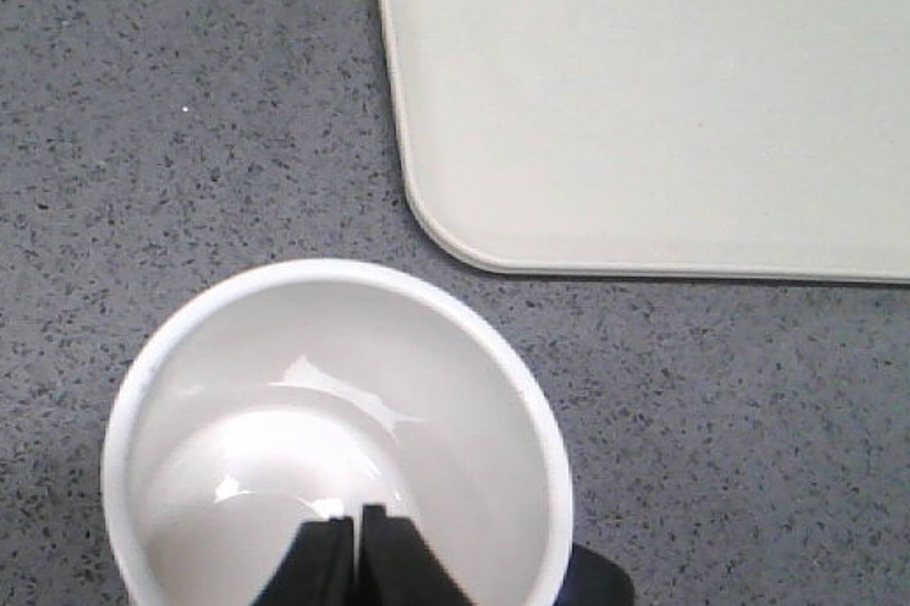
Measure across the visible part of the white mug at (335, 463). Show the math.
Physical size ≈ 9.5 cm
Opposite edges: (100, 473), (568, 454)
Size in pixels = √((568 − 100)² + (473 − 454)²) = 468 px
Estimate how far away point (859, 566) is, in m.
0.290
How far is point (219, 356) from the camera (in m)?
0.195
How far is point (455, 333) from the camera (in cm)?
19.1
